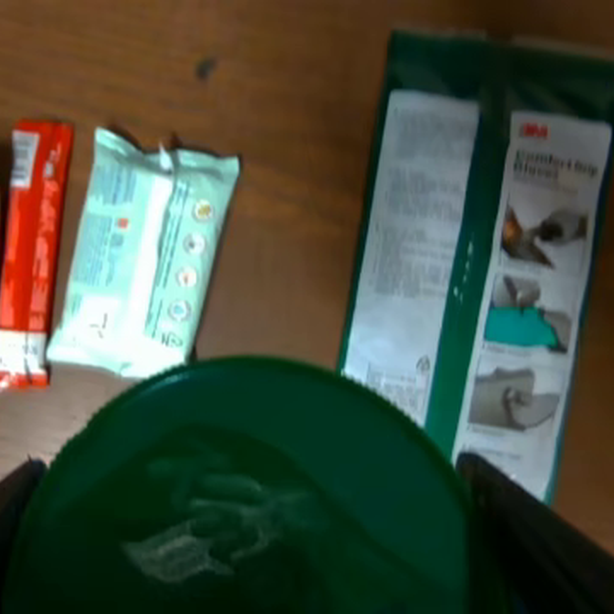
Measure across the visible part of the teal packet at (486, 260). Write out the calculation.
True size ~ 13.3 cm
Edge pixels: (360, 240), (589, 278)
Size in the image = sqrt((589 - 360)**2 + (278 - 240)**2) = 232 px
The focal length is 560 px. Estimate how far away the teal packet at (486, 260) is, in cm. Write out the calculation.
Depth = focal length * true size / size in the image = 560 * 13.3 / 232 = 32.1 cm
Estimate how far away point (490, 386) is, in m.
0.313
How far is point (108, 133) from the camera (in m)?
0.313
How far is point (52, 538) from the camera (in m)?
0.072
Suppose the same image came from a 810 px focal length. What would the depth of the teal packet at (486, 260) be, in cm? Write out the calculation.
Depth = focal length * true size / size in the image = 810 * 13.3 / 232 = 46.4 cm
